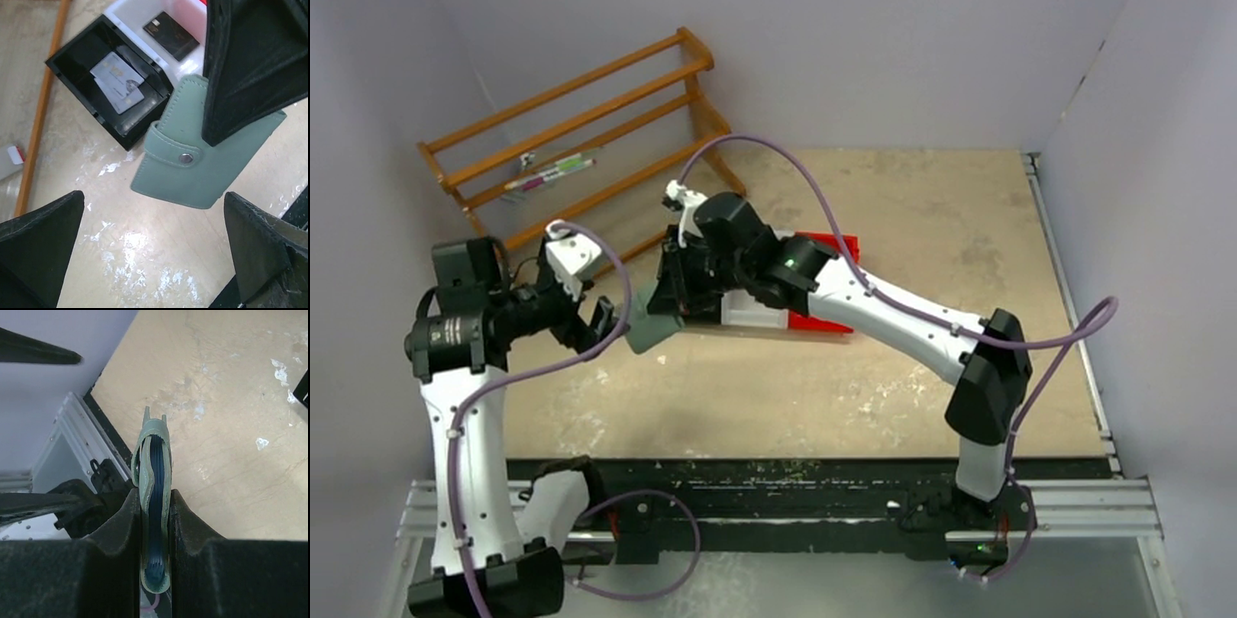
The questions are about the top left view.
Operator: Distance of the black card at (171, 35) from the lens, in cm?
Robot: 45.6 cm
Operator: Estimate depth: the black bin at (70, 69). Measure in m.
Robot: 0.414 m
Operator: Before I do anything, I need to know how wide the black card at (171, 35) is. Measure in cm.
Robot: 5.3 cm
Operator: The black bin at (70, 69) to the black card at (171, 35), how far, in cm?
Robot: 19.1 cm
